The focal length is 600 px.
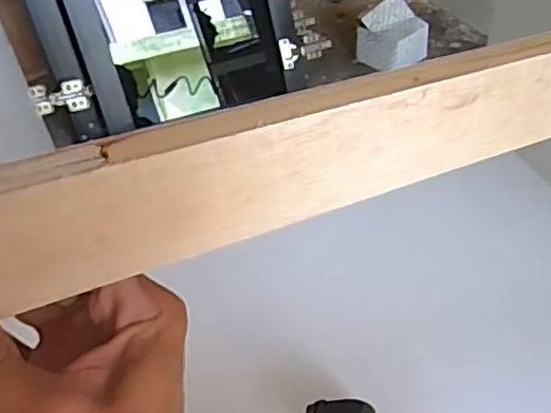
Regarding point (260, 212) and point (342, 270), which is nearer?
point (260, 212)

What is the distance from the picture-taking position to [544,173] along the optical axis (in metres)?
1.105

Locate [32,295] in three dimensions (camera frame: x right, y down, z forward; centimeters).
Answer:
(-8.2, 3.1, 23.8)

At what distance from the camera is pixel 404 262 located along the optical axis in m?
0.905

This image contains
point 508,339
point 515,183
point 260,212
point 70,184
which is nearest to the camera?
point 70,184

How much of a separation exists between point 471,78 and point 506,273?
0.689 meters

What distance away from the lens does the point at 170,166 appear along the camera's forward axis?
0.220 metres

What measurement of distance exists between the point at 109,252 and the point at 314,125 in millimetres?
87

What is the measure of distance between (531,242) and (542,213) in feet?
0.168

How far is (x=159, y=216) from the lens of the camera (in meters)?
0.232

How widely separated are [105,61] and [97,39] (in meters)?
0.038

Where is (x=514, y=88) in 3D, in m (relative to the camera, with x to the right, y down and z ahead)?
(0.107, -0.053, 0.251)

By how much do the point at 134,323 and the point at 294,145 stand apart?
0.093m

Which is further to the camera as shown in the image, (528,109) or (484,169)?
(484,169)

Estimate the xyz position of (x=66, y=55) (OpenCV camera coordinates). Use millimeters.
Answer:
(-349, -266, 1138)

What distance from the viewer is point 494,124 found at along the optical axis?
26.1 cm

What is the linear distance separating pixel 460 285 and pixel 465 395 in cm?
17.0

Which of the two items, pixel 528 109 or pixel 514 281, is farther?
pixel 514 281

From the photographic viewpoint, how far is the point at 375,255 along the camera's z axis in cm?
90.5

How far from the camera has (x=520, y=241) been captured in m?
0.870

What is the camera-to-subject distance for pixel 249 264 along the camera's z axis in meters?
0.816

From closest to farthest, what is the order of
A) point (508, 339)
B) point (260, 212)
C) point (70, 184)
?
point (70, 184) → point (260, 212) → point (508, 339)

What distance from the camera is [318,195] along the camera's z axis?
0.252 metres
